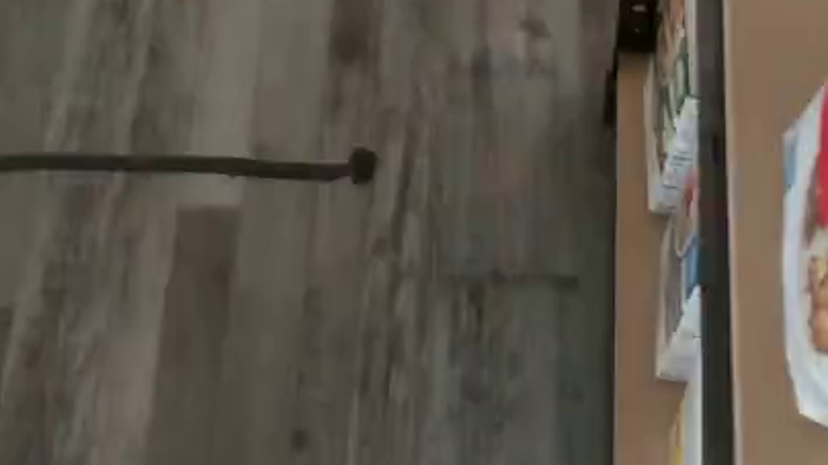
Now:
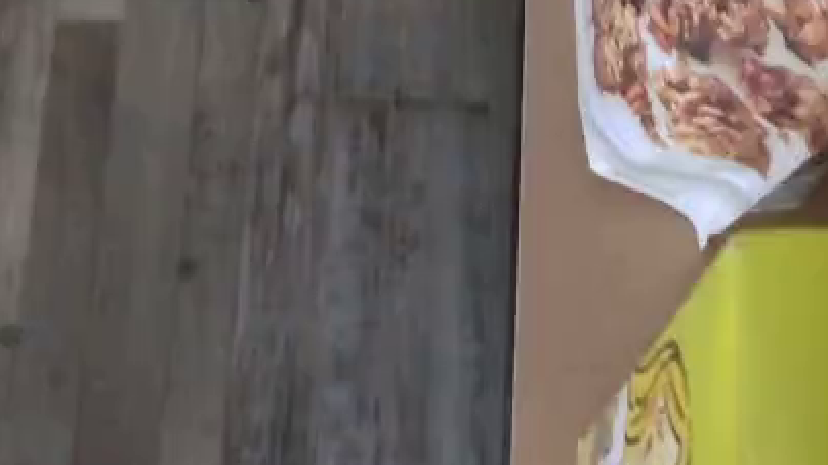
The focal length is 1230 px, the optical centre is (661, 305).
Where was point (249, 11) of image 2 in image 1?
[357, 196]
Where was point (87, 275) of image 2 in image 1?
[204, 448]
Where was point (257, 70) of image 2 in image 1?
[364, 251]
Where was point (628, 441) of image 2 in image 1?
out of view
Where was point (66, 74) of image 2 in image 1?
[188, 258]
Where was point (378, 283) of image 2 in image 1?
[477, 452]
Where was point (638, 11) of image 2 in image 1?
out of view
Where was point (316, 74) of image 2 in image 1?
[419, 254]
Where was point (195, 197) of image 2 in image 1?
[306, 372]
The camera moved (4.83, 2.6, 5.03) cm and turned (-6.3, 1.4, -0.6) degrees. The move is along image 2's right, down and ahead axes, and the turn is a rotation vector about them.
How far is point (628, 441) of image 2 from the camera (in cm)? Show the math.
Match in image 1: out of view, so can't triangulate
Estimated depth ~ 20.9 cm
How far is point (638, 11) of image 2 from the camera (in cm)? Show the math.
Match in image 1: out of view, so can't triangulate
Estimated depth ~ 26.0 cm
